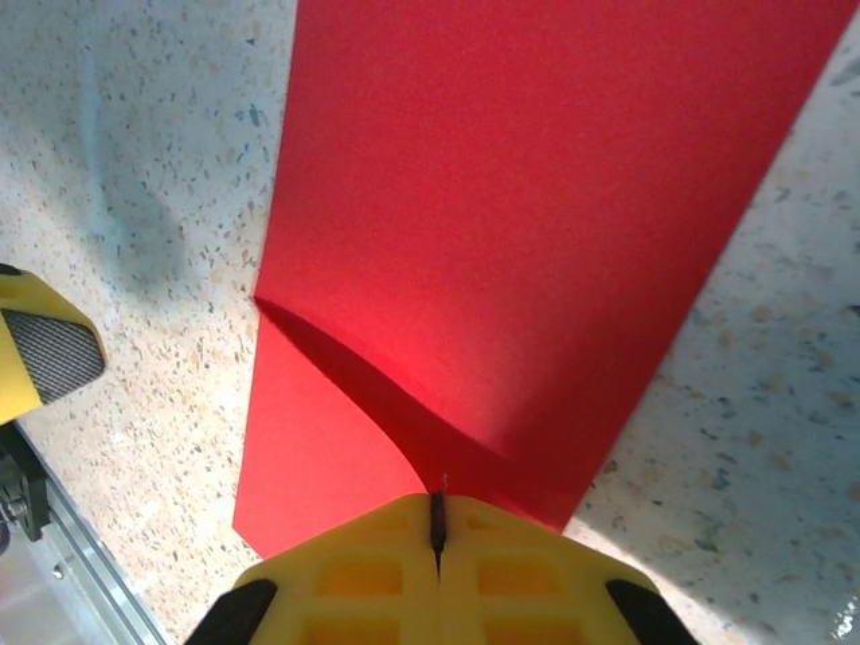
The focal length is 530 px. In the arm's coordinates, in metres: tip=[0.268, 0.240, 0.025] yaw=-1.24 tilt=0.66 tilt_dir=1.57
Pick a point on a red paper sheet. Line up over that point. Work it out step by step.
Red paper sheet: at (515, 184)
Going straight down, the gripper lands at: (490, 480)
Offset right in the image ≈ 0.004 m
Offset up in the image ≈ 0.058 m
Image right, in the arm's axes = (cos(yaw), sin(yaw)) = (cos(-1.24), sin(-1.24)) = (0.325, -0.946)
Image up, in the arm's axes = (-sin(yaw), cos(yaw)) = (0.946, 0.325)
Move = offset right × image right + offset up × image up = 0.004 × (0.325, -0.946) + 0.058 × (0.946, 0.325) = (0.056, 0.015) m
Goal = tip + move = (0.268, 0.240) + (0.056, 0.015) = (0.324, 0.255) m
Length of the move = √(0.056² + 0.015²) = 0.058 m
Lined up already (within 0.02 m)? 0.058 ≥ 0.02, so no
